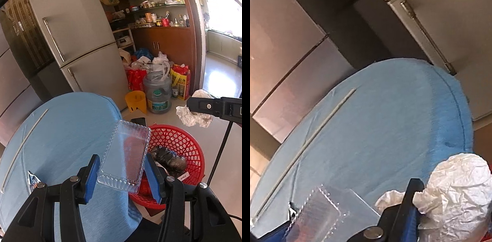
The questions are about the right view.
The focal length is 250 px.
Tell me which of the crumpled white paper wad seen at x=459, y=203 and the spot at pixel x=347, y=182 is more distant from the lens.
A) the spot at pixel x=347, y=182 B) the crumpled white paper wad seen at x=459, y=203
A)
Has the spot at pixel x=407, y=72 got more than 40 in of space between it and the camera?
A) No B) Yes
A)
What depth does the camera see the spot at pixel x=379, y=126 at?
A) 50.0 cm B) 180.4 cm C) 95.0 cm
A)
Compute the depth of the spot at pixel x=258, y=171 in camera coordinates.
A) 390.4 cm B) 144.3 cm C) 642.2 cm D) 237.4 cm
B)
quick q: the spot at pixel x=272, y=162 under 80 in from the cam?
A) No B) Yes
B)
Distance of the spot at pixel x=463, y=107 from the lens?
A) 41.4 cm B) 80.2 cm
A)
